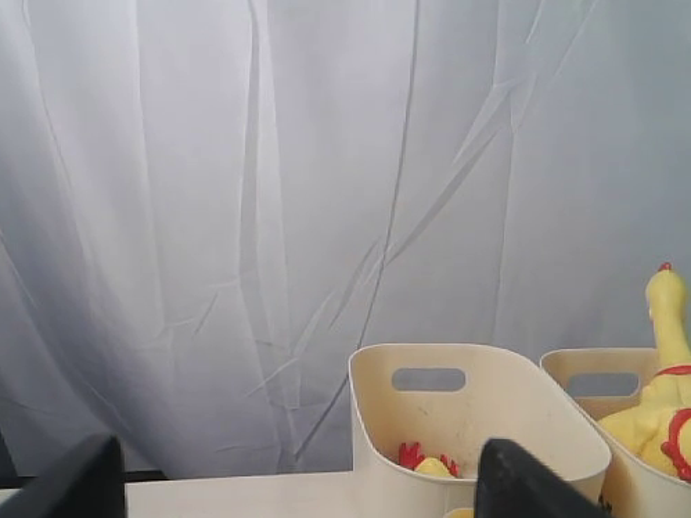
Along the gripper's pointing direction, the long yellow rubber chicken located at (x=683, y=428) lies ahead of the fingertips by 12 inches.
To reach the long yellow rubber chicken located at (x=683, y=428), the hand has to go right.
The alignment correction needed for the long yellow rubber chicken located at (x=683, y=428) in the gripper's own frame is 10 inches right and 7 inches down.
